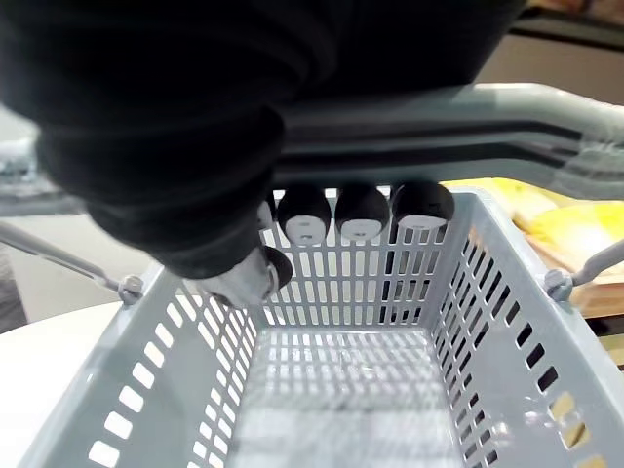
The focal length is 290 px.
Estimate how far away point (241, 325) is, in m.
0.343
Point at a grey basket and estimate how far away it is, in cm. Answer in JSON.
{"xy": [410, 348], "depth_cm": 35.1}
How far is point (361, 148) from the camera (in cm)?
7.3
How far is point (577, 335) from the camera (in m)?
0.133
